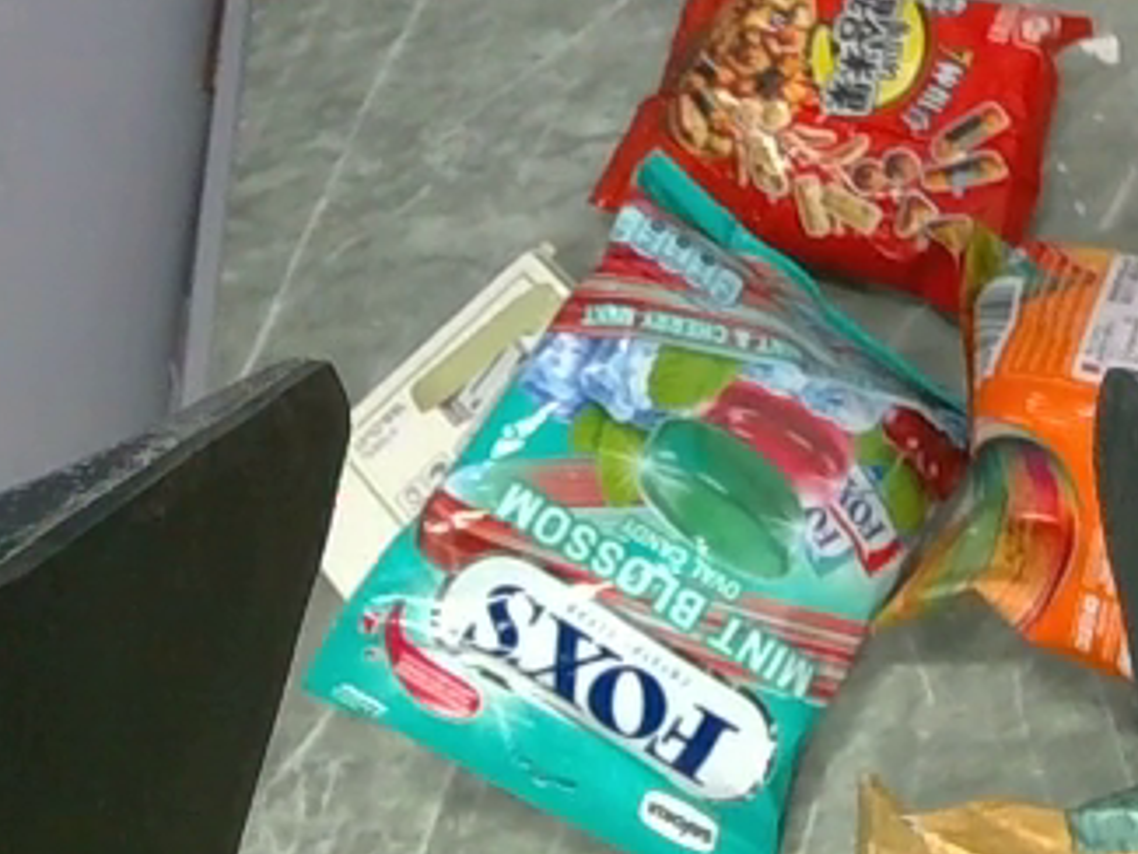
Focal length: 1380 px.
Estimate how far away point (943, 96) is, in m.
0.441
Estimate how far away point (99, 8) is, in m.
0.505
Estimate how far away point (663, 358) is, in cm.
37.5
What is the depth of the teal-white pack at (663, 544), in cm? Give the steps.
True size ≈ 16.4 cm
Opposite edges: (529, 801), (805, 274)
Apparent size = √((805 − 529)² + (801 − 274)²) = 595 px
Depth = focal length × true size / apparent size = 1380 × 16.4 / 595 = 38.0 cm
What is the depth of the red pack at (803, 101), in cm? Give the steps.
True size ≈ 13.3 cm
Opposite edges: (670, 61), (1039, 172)
Apparent size = √((1039 − 670)² + (172 − 61)²) = 385 px
Depth = focal length × true size / apparent size = 1380 × 13.3 / 385 = 47.7 cm
